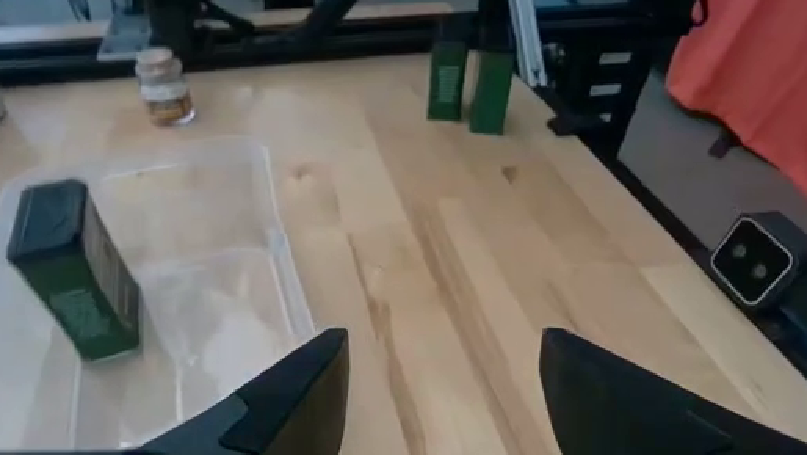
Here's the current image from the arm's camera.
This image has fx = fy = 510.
Q: length the dark box at (75, 269) please
A. 5.7 cm B. 16.0 cm C. 9.6 cm
A: C.
Q: How far off is the dark box at (75, 269) from whoever took this picture?
A. 23.8 cm B. 44.2 cm
A: A.
